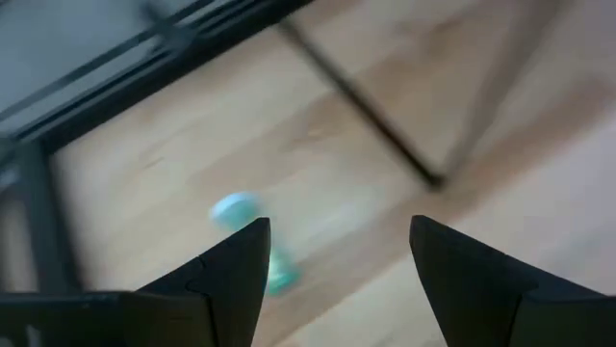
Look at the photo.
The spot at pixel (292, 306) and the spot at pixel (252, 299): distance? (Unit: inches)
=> About 4.3 in
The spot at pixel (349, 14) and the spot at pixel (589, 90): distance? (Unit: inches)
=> About 7.3 in
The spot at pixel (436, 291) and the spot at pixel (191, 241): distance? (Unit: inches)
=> About 6.7 in
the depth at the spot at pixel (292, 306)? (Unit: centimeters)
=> About 18.5 cm
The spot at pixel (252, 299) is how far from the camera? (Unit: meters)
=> About 0.084 m
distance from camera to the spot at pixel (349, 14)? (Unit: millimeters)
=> About 271 mm
